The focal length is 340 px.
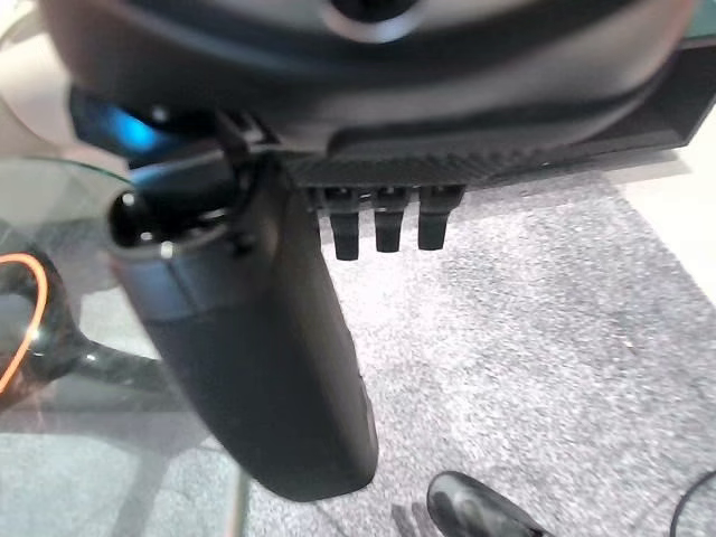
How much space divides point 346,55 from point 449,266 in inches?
23.21

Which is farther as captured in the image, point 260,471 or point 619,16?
point 260,471

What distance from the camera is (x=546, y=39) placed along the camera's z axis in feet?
0.13

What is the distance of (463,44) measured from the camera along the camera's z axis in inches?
1.57

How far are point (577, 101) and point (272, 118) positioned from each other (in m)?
0.04

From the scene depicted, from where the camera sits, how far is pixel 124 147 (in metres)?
0.05

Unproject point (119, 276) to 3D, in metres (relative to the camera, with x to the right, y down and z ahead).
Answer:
(-0.031, 0.000, 0.044)

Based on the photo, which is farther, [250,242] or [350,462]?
[350,462]

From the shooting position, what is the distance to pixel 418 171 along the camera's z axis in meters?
0.07

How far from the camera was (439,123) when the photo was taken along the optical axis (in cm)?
4.8

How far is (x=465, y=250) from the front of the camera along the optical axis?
2.022 feet

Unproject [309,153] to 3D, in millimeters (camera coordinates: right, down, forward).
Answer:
(-8, -20, 54)

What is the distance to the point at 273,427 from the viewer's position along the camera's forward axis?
6.2 cm

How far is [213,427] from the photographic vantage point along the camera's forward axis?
0.06m

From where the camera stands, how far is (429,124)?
0.157 feet

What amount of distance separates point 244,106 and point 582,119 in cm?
4.8

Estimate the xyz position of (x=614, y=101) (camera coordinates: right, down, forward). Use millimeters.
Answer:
(36, -25, 47)

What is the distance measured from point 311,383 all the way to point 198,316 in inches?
0.91

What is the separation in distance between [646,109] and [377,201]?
725 millimetres

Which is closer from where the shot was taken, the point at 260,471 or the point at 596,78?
the point at 596,78
